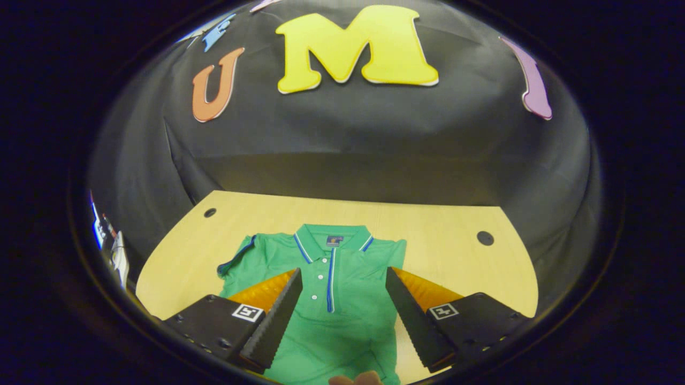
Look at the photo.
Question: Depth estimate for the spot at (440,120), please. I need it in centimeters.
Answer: About 26.9 centimeters.

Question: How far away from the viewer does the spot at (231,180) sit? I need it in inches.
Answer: About 20.6 inches.

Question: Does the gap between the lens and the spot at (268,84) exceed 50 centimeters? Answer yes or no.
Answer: No.

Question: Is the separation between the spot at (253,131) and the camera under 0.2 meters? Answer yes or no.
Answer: No.

